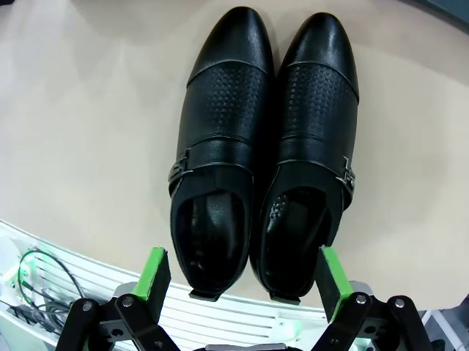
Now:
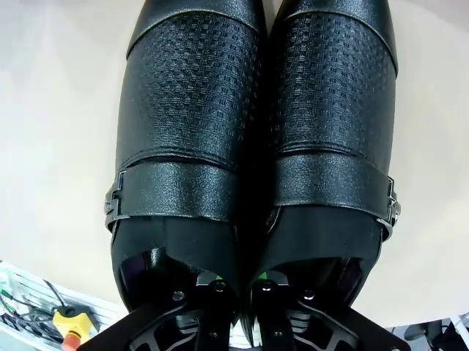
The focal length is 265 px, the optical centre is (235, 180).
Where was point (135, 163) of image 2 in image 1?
[197, 143]
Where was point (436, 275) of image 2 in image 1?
[409, 263]
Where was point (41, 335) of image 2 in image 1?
[53, 330]
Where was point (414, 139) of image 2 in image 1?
[374, 148]
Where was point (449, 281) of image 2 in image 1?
[424, 272]
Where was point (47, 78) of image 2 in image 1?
[122, 95]
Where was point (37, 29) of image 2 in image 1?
[115, 58]
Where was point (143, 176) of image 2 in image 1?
[204, 149]
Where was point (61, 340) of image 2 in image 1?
hidden
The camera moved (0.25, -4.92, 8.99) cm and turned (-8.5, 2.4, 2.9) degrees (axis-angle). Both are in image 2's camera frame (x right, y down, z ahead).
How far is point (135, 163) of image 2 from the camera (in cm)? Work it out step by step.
In image 1: (197, 143)
Lens distortion: small
Corrected for the turn = (197, 143) rotated by (8.5, -2.4, -2.9) degrees = (181, 104)
Disparity in y = 104 − 163 = -59 px
Pixels from centre = 104 − 180 = -76 px
Depth = (focal length × move down − pixels from centre × move ahead) / disparity = (265 × (-4.92) − (-76) × 8.99) / (-59) = (-1303.8 − (-683.24)) / (-59) = -620.56 / (-59) = 10.5 cm
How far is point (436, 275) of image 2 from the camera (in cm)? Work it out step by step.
In image 1: (409, 263)
Lens distortion: too large to triangulate
Depth by eye ≈ 21.6 cm
